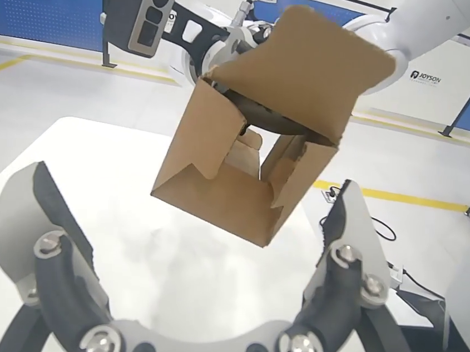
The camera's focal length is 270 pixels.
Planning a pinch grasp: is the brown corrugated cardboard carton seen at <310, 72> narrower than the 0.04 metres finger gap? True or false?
False
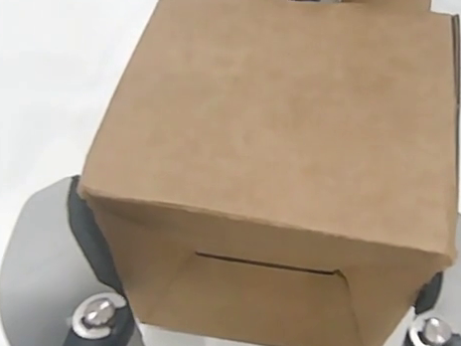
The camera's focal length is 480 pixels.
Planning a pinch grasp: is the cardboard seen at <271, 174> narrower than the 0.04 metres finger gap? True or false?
False
